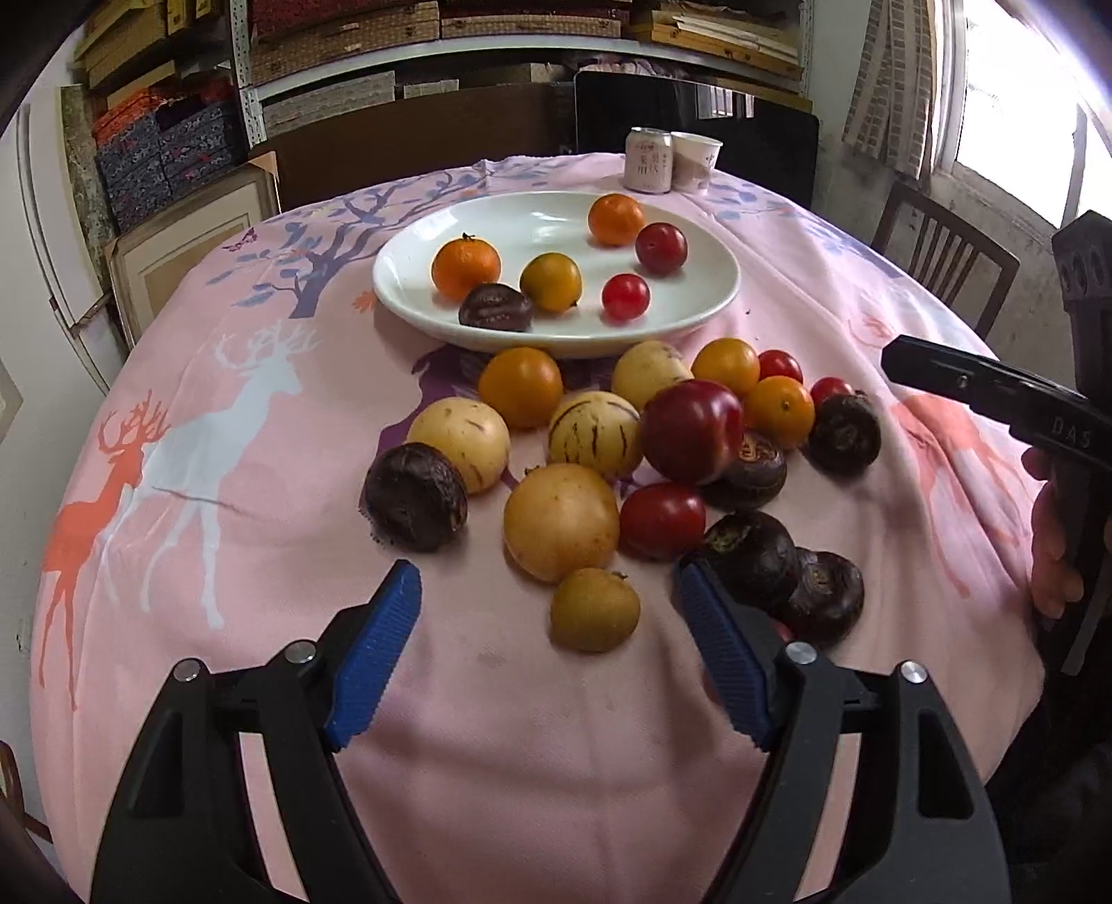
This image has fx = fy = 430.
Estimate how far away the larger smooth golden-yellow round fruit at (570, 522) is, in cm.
14.8
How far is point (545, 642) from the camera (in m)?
0.138
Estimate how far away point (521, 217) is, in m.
0.348
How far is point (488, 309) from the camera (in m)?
0.219
